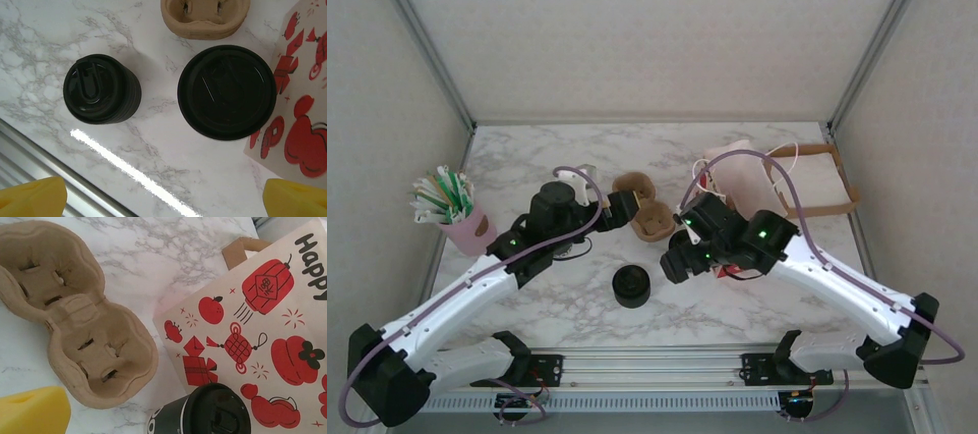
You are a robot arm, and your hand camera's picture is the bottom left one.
Query: Tell the distance of the fingers tips to the cup carrier at (72, 315). Measure in millimetres. Format: JSON
Result: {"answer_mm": 220}
